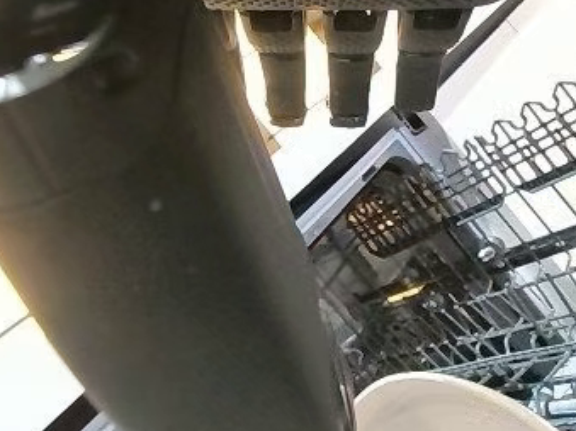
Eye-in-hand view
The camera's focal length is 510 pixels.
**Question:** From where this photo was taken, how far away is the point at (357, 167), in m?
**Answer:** That's 0.564 m.

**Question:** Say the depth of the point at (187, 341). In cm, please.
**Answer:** 6.4 cm from the camera.

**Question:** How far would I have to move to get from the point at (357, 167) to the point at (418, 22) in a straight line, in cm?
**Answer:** Roughly 43.8 cm.

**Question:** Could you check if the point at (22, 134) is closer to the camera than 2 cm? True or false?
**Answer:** false

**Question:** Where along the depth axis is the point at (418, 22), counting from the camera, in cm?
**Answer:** Roughly 12.8 cm from the viewpoint.

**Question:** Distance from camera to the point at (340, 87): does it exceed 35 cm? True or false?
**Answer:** false

